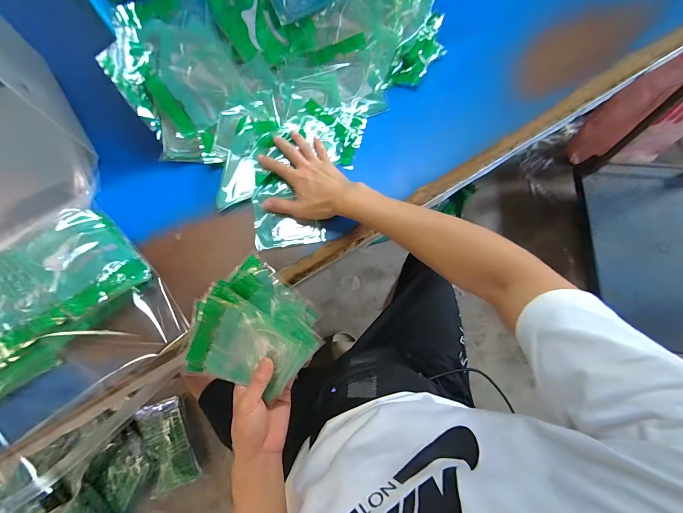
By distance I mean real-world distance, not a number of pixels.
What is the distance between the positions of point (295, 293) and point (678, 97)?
149.3 centimetres

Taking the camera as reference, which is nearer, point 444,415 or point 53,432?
point 444,415

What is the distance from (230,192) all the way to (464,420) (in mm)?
451

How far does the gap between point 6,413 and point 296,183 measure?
0.501 meters

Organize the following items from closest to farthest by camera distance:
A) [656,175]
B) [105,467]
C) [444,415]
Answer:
[444,415] → [105,467] → [656,175]

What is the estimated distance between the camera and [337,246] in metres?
0.480

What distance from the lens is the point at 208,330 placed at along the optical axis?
0.407 meters

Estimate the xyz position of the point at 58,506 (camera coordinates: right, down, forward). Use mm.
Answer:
(-911, 802, 980)

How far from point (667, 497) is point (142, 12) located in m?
0.766

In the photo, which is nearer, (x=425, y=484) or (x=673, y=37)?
(x=425, y=484)

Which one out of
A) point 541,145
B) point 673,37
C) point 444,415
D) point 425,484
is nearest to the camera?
point 425,484

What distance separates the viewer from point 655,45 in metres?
0.614

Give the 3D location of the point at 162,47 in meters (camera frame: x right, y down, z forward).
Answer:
(-0.277, -0.323, 0.472)

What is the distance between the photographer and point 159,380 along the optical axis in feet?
1.532

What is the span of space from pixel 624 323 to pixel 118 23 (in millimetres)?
708

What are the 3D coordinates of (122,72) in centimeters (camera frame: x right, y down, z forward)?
(-32.2, -26.9, 44.7)

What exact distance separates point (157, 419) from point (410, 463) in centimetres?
103.1

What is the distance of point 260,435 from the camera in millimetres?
381

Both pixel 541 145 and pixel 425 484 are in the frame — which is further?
pixel 541 145

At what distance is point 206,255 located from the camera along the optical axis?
1.620ft

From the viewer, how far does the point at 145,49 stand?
464mm

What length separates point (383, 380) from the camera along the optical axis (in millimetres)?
518

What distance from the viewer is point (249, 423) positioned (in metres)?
0.379
